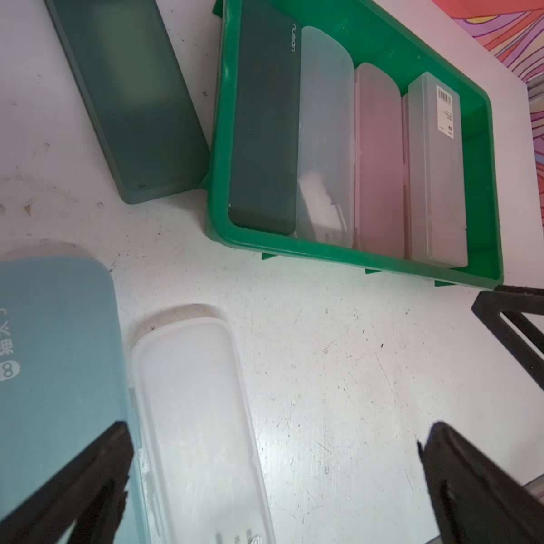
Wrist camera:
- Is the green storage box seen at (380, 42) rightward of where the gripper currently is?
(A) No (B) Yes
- B
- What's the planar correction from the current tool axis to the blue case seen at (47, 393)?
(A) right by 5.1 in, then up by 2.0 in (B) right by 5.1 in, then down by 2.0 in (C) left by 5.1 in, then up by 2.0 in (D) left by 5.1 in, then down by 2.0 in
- D
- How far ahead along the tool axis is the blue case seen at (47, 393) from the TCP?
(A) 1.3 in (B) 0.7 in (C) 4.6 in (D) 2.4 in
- D
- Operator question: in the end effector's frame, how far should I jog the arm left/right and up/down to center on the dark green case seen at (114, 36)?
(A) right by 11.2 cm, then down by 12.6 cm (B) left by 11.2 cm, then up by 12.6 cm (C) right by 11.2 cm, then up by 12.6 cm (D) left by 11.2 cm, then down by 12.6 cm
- B
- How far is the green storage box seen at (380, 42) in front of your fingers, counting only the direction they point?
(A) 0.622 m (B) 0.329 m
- B
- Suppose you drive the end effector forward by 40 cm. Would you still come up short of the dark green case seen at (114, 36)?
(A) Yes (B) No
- B
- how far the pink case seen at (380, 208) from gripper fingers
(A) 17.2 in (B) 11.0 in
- B
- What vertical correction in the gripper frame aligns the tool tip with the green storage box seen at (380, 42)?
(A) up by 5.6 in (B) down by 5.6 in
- A
